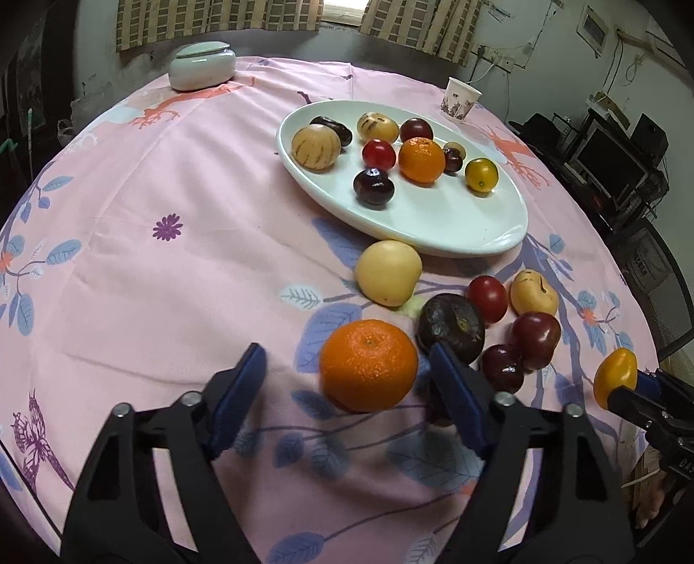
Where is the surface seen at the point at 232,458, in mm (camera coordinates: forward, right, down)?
(93, -53, 84)

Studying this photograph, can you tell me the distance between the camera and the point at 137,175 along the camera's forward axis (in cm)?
18.6

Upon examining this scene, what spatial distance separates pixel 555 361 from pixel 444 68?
126.4 centimetres

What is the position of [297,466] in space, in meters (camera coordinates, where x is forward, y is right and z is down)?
(0.098, -0.023, 0.087)

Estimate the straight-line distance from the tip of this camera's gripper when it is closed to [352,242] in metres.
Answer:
0.079

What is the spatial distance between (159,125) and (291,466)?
39.3cm

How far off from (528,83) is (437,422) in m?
1.585

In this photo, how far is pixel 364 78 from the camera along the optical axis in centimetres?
49.0

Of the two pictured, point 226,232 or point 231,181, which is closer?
point 226,232

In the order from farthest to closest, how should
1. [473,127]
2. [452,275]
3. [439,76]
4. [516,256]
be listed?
[439,76], [473,127], [516,256], [452,275]

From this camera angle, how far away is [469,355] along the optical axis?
0.132m

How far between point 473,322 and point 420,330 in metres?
0.035

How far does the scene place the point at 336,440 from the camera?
10.9 centimetres

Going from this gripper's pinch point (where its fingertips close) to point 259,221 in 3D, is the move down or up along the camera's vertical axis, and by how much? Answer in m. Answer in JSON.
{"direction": "up", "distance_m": 0.074}

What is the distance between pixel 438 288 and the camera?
0.176 metres

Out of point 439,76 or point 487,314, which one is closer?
point 487,314

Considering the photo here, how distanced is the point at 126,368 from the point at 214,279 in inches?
3.05

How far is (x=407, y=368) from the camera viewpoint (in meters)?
0.110

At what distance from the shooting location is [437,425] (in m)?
0.121

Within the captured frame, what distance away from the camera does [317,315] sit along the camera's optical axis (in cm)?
14.6

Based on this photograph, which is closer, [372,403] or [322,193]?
[372,403]

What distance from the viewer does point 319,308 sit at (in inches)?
5.84

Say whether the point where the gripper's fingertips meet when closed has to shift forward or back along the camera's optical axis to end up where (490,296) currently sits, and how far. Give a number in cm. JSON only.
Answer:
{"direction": "forward", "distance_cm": 2.3}

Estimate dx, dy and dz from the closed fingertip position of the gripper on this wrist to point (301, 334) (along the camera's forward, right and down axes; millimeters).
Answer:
(7, -24, -4)

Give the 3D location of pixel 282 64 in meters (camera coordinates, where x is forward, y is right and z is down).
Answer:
(0.477, -0.156, -0.505)

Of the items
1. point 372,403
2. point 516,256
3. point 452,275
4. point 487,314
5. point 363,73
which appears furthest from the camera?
point 363,73

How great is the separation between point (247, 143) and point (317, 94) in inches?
8.92
